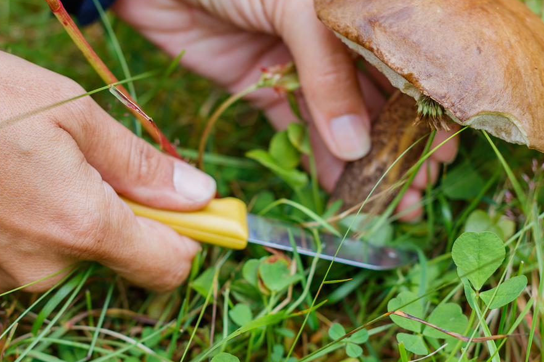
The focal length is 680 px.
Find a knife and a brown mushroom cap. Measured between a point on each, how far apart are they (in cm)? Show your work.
Knife: at (272, 235), depth ~ 27.0 cm
Brown mushroom cap: at (461, 49), depth ~ 21.1 cm
Gap across the image ~ 8.3 cm
Depth gap = 27.0 - 21.1 = 5.9 cm
Total distance = sqrt(gap across the image**2 + depth gap**2) = sqrt(8.3**2 + 5.9**2) = 10.2 cm
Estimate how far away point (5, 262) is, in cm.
24.5
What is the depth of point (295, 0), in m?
0.286
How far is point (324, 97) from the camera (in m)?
0.279
